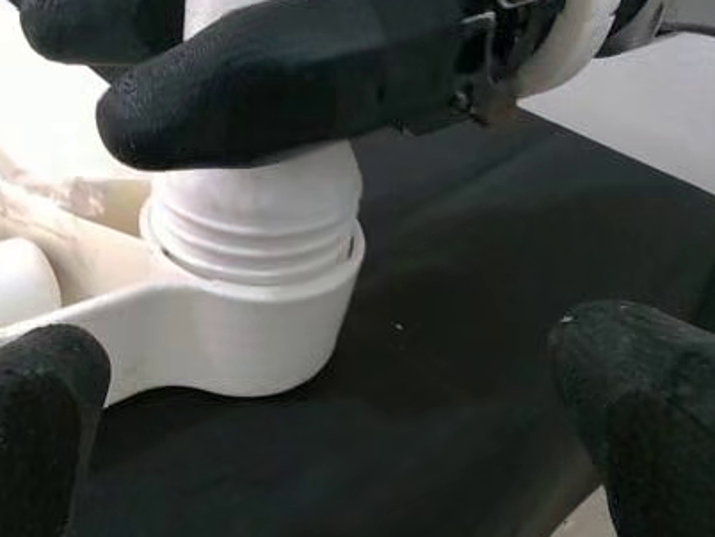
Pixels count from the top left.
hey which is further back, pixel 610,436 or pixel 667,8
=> pixel 667,8
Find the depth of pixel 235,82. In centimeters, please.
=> 9.2 cm
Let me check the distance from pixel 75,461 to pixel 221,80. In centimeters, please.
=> 5.0 cm
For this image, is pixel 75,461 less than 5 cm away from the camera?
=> no
